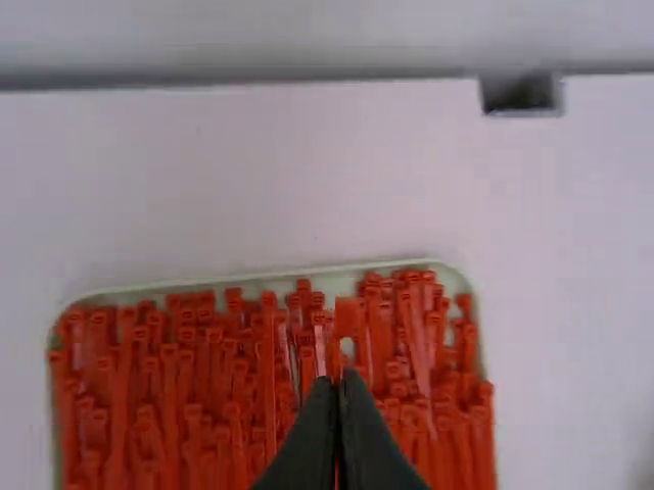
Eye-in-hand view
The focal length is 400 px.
Question: What's the as-the-crow-flies distance from the point at (435, 247) to the tray at pixel (254, 278)?
(1) 26.2cm (2) 12.4cm
Answer: 2

Question: The point at (326, 436) or the tray at pixel (254, 278): which one is nearer the camera?
(1) the point at (326, 436) (2) the tray at pixel (254, 278)
Answer: 1

Question: From the camera's point of view, is the point at (356, 195) more than 10cm away?
(1) Yes (2) No
Answer: 1

Question: Estimate depth: the point at (99, 425).
(1) 22.4cm (2) 61.6cm (3) 37.2cm
Answer: 1

Question: Along the viewing direction, how far away is the point at (435, 247)?
(1) 27.5cm (2) 232.2cm (3) 114.0cm (4) 56.0cm
Answer: 1

Question: Tell me the distance between the camera and the point at (373, 310).
(1) 46.5cm (2) 13.8cm (3) 25.3cm
Answer: 3

Question: Measure the straight-line distance from the point at (99, 425) to the point at (356, 195).
(1) 12.0cm (2) 20.7cm
Answer: 2

Question: Is the point at (125, 61) in excess of 61cm from the lens?
(1) Yes (2) No
Answer: 2

